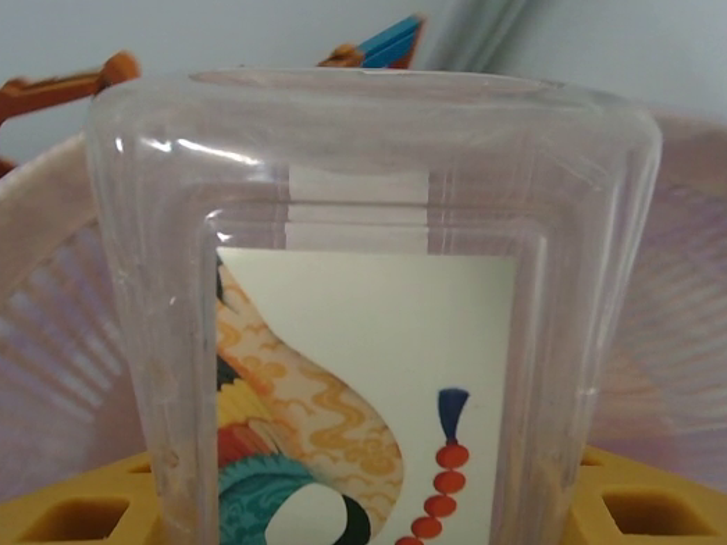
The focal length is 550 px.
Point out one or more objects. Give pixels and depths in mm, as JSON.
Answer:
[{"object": "colourful picture label", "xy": [344, 401], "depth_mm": 62}]

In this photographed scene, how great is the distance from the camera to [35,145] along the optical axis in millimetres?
374

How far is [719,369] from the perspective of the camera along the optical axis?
0.175m

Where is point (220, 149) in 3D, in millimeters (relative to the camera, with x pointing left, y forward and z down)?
(16, 59, -13)

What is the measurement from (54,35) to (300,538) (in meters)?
0.337

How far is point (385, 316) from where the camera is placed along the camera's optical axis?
0.061m

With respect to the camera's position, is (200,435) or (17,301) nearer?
(200,435)

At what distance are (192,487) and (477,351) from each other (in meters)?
0.037

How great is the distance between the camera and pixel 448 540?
6.6 cm

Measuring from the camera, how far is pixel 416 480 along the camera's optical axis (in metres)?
0.064

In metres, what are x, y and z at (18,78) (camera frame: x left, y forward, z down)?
(0.207, 0.319, -0.116)

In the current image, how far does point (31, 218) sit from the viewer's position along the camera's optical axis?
100 millimetres

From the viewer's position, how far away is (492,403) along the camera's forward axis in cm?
6.3

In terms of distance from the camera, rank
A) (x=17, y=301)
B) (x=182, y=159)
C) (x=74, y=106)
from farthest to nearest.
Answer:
1. (x=74, y=106)
2. (x=17, y=301)
3. (x=182, y=159)

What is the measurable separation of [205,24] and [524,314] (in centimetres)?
34.8

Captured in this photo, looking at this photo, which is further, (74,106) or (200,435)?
(74,106)

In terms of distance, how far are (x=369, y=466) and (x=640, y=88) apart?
0.436m

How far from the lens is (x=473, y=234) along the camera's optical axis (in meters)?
0.060
